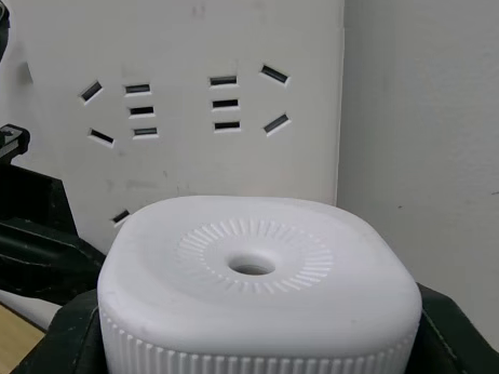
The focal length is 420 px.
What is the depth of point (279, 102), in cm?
10.9
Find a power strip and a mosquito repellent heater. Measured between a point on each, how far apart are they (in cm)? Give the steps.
Power strip: at (185, 108), depth ≈ 10.9 cm
Mosquito repellent heater: at (255, 345), depth ≈ 6.0 cm
Difference in the image plane ≈ 5.1 cm
Depth difference = 10.9 - 6.0 = 4.9 cm
Total distance = √(difference in the image plane² + depth difference²) = √(5.1² + 4.9²) = 7.1 cm
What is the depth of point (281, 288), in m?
0.07
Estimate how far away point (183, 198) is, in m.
0.10
